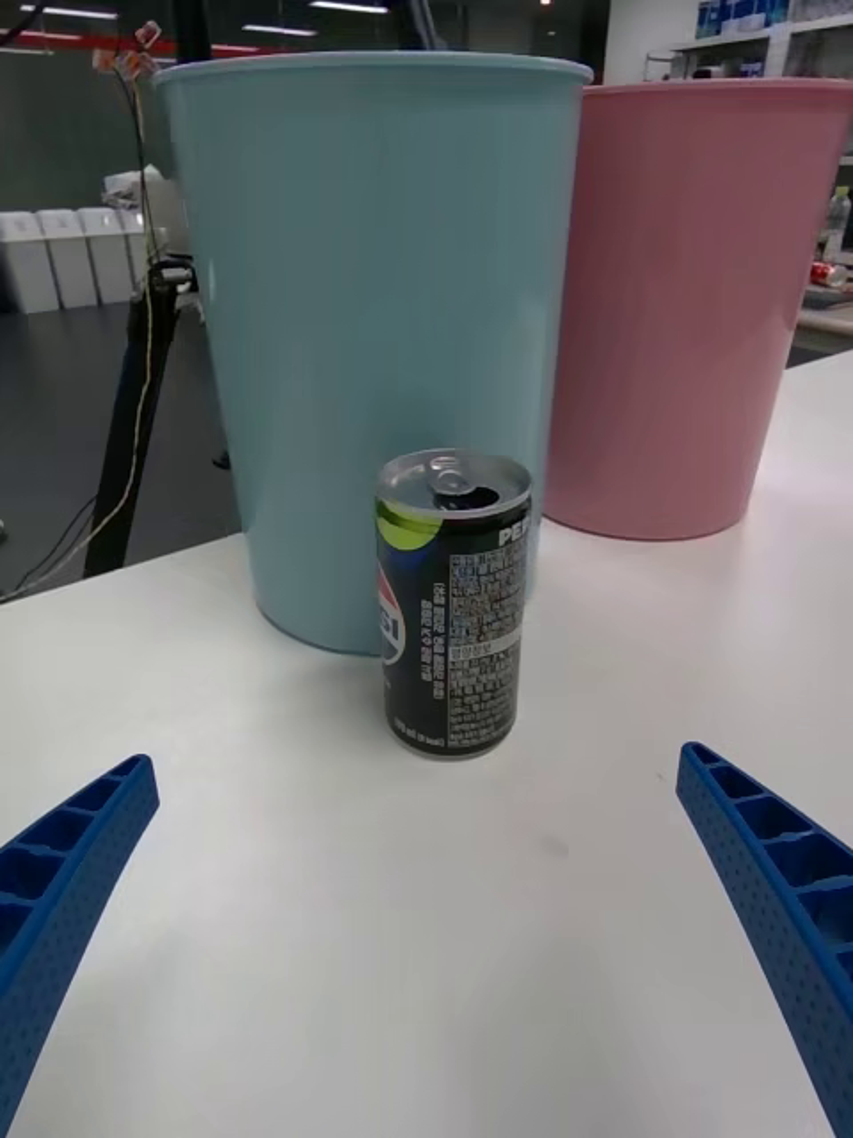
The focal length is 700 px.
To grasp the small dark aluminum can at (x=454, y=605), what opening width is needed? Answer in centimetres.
I'd estimate 4.9 cm.
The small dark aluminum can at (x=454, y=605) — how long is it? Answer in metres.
I'd say 0.112 m.
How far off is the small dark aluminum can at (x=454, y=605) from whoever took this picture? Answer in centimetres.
Depth: 22.6 cm.
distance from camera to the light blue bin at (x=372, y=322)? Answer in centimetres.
Roughly 23.8 cm.
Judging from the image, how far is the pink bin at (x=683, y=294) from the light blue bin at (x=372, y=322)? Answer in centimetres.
That's roughly 17.8 cm.
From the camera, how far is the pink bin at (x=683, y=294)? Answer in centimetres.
Estimated at 33.3 cm.
